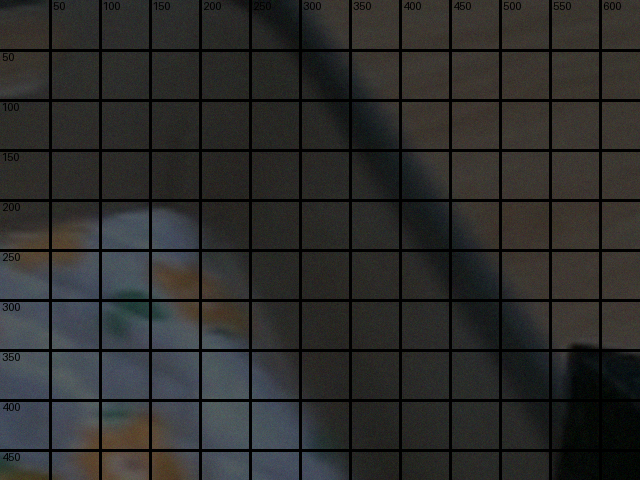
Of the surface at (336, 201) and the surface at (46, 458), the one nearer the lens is the surface at (46, 458).
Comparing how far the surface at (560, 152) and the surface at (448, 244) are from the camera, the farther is the surface at (560, 152).
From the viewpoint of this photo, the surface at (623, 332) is 33 cm away.
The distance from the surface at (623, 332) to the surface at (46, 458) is 19 cm.
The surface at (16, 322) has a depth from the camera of 25 cm.
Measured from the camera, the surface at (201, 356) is 25 cm away.
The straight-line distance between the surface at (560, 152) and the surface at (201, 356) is 19 cm.
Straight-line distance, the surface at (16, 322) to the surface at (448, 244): 10 cm.
